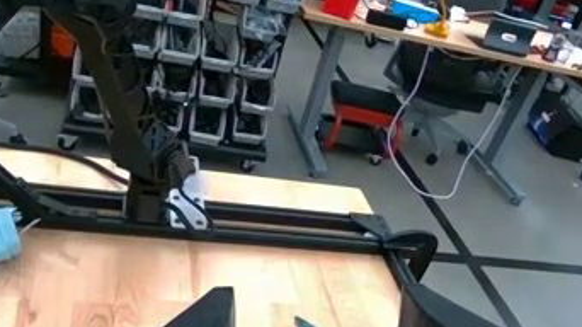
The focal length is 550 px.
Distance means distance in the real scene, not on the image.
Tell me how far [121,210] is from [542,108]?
4.057 metres

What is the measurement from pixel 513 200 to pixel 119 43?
9.836 feet

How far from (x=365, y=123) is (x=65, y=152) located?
2338 millimetres

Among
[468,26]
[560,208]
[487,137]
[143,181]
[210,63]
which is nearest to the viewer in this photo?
[143,181]

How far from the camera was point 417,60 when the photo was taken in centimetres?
302.8

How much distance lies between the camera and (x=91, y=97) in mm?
2345

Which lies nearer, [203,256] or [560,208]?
[203,256]

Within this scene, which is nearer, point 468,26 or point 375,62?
point 468,26

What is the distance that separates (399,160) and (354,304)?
2.538 metres

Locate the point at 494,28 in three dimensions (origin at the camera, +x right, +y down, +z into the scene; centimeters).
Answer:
(95.3, -63.0, 270.1)

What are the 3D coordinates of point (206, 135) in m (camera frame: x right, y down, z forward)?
(-0.402, -0.128, 2.604)

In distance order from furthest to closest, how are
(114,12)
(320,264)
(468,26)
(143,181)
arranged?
1. (468,26)
2. (320,264)
3. (143,181)
4. (114,12)

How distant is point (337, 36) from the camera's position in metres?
2.794

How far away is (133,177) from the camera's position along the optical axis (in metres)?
0.711

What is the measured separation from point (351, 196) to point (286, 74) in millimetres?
2917

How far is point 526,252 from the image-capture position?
2.721 metres

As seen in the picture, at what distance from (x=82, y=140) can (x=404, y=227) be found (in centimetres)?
151.1

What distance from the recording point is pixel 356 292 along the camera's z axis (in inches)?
30.07

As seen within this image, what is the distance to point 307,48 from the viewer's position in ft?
14.558

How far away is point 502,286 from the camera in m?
2.407

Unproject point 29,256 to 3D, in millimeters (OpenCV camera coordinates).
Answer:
(-322, 114, 651)

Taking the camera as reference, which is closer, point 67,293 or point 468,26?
point 67,293

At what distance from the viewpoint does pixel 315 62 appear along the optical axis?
4.208 m
